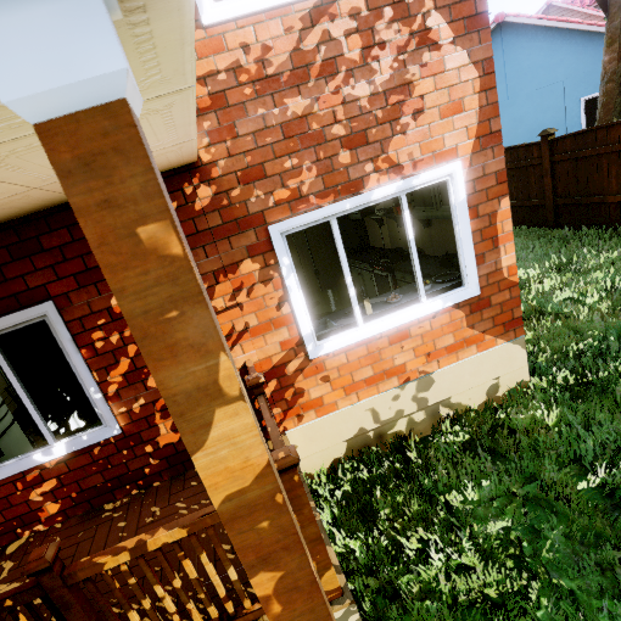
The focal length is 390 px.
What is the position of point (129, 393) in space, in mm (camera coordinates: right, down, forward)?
(-1754, 813, 3609)

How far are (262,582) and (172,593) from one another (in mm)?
2275

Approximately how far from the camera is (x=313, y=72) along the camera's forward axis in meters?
3.47

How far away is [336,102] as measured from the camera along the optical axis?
11.7 feet

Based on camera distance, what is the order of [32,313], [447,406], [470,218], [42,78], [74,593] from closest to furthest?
[42,78] < [74,593] < [32,313] < [470,218] < [447,406]

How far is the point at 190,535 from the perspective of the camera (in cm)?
198

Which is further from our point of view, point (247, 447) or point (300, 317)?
point (300, 317)

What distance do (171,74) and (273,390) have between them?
10.4 ft

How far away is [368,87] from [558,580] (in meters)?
4.21

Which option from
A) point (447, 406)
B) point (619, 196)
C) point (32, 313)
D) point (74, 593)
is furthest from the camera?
point (619, 196)

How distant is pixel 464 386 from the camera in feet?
15.3

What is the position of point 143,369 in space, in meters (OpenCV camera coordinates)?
(-1.61, 0.57, 3.60)

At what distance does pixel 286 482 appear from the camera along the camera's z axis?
203 cm

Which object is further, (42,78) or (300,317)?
(300,317)

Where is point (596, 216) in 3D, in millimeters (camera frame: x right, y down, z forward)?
(6440, -2099, 9467)

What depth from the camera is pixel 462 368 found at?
4594 mm

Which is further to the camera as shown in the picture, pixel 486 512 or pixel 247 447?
pixel 486 512

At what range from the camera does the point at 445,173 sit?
3.98 m

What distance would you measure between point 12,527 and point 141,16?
4.67 metres

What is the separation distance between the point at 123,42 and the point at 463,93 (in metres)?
3.71

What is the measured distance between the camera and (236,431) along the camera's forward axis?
2.84ft

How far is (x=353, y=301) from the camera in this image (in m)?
4.05

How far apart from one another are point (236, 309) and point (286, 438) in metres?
1.46
